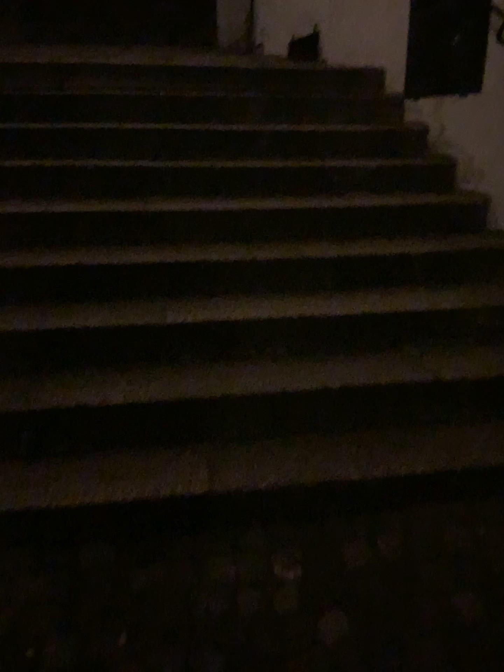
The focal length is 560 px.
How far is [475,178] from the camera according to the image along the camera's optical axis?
2.83m

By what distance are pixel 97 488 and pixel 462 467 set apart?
3.85ft

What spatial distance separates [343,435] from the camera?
1.95m

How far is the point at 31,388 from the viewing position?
6.28 feet

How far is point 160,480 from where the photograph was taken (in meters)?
1.73

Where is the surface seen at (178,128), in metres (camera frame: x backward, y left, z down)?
(-3.20, 0.42, -1.15)

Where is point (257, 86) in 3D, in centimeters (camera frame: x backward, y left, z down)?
(-336, -4, -146)

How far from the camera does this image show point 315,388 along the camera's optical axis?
6.44 ft

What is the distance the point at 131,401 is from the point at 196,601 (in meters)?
0.68

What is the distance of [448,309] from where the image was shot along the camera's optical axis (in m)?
2.35

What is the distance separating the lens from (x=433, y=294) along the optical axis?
237 cm

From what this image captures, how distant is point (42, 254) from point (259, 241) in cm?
96

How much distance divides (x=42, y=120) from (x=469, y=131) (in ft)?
7.53

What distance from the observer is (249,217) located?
8.50ft

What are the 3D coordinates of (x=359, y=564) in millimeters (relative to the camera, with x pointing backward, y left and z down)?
(-1572, -306, 665)

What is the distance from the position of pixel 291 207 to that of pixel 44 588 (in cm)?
189

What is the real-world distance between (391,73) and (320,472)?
2.87 meters

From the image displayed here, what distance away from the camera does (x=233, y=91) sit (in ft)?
10.9
